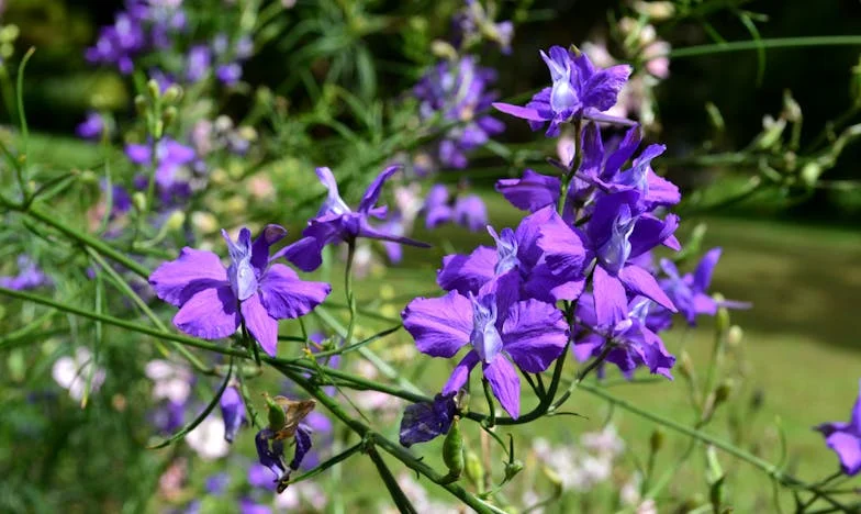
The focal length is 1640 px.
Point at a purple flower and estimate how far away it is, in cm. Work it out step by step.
Pixel: (235, 289)
Opposite edges: (149, 282), (330, 291)
Apparent size = √((330 − 149)² + (291 − 282)²) = 181 px
Physical size ≈ 3.5 cm
Distance = focal length × physical size / apparent size = 1640 × 3.5 / 181 = 31.7 cm
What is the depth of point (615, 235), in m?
0.307
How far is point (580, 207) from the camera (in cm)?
32.6
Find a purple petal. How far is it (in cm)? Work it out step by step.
Pixel: (188, 276)
Opposite edges: (153, 288), (221, 264)
Apparent size = √((221 − 153)² + (288 − 264)²) = 72 px
Physical size ≈ 1.4 cm
Distance = focal length × physical size / apparent size = 1640 × 1.4 / 72 = 31.9 cm
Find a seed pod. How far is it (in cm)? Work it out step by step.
Pixel: (454, 449)
Opposite edges: (454, 476), (455, 417)
Apparent size = √((455 − 454)² + (476 − 417)²) = 59 px
Physical size ≈ 1.1 cm
Distance = focal length × physical size / apparent size = 1640 × 1.1 / 59 = 30.6 cm
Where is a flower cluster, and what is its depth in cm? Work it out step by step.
Pixel: (562, 261)
Opposite edges: (427, 439), (628, 70)
Apparent size = √((628 − 427)² + (439 − 70)²) = 420 px
Physical size ≈ 7.9 cm
Distance = focal length × physical size / apparent size = 1640 × 7.9 / 420 = 30.8 cm
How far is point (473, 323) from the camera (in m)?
0.306
